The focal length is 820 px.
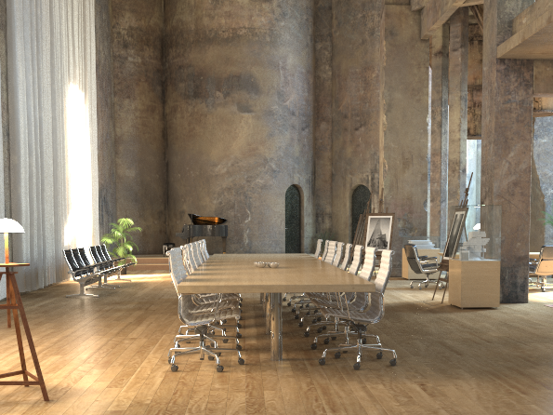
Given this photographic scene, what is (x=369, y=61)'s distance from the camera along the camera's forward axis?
26.9m

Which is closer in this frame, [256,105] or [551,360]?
[551,360]

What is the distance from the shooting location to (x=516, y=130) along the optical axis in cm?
1296

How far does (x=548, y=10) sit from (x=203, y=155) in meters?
16.8

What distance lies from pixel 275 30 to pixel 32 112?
12.7 metres

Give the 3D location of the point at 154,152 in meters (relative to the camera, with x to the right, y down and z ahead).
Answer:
(-3.96, -1.76, 27.33)

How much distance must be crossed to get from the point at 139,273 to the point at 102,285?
17.0ft

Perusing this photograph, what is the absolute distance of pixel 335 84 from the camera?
28101 mm

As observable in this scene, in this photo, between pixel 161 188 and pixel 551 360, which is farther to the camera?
pixel 161 188

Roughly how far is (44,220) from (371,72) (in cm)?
1396

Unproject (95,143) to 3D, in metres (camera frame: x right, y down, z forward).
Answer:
(-4.70, -1.62, 21.88)

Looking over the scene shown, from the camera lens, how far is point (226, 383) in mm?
6323

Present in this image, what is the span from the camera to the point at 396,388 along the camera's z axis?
19.9ft

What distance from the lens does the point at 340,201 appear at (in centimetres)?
2766

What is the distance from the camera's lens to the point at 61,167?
1777 cm

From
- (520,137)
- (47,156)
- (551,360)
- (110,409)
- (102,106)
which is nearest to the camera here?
(110,409)

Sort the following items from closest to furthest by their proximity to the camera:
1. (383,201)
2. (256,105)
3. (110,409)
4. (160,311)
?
(110,409)
(160,311)
(383,201)
(256,105)

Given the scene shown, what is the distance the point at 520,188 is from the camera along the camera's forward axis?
42.5 feet

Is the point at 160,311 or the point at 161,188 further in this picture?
the point at 161,188

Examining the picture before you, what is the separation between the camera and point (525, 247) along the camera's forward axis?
42.4ft

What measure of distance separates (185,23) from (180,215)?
6.04 m

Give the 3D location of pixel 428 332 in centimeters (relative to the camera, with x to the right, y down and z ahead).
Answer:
(177, 145, 933)

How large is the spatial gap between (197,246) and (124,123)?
624 inches
